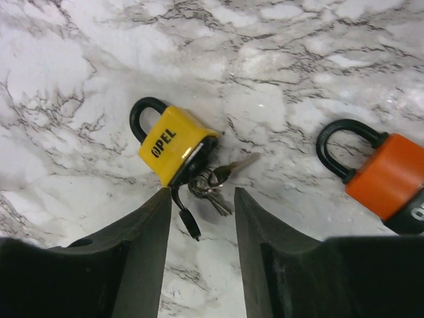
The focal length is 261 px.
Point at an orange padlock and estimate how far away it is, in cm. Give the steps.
Location: (387, 175)
Edges: (356, 200), (407, 139)
Apparent size = √((407 - 356)² + (200 - 139)²) = 80 px
Real size ≈ 4.1 cm
Distance = focal length × real size / apparent size = 261 × 4.1 / 80 = 13.4 cm
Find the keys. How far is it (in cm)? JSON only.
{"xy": [211, 182], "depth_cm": 19.0}
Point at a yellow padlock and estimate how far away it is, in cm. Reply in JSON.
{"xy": [173, 145], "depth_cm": 16.7}
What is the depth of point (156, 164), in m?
0.174
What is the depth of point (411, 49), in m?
0.139
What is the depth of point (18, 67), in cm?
23.8
